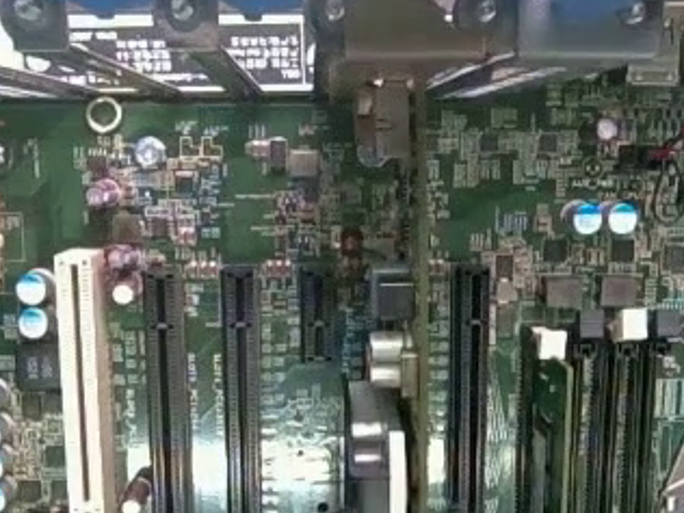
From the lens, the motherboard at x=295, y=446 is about 23.4 cm away.
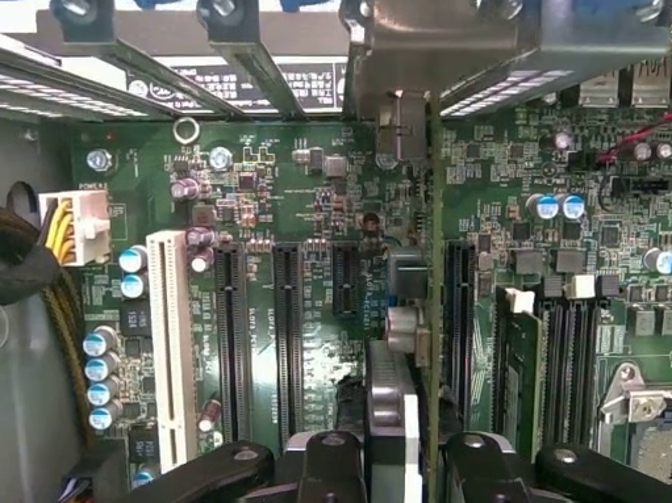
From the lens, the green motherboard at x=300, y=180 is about 18.4 cm away.
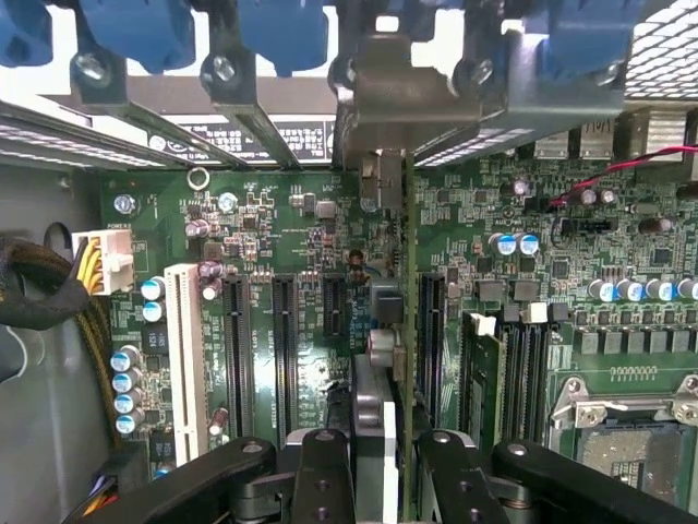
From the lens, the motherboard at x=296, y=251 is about 17.9 cm away.
